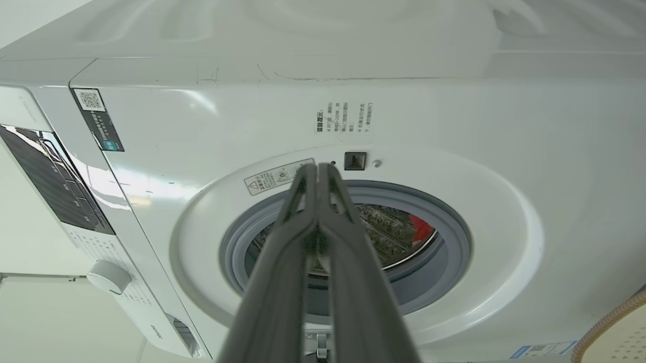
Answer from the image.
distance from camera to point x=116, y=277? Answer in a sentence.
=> From where the picture was taken, point x=116, y=277 is about 453 mm away.
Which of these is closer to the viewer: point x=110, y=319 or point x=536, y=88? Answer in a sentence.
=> Looking at point x=110, y=319 and point x=536, y=88, what sits nearer the lens is point x=536, y=88.
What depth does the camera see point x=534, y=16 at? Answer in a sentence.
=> Point x=534, y=16 is at a depth of 402 mm.
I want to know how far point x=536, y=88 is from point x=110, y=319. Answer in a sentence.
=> The direct distance between point x=536, y=88 and point x=110, y=319 works out to 1510 mm.
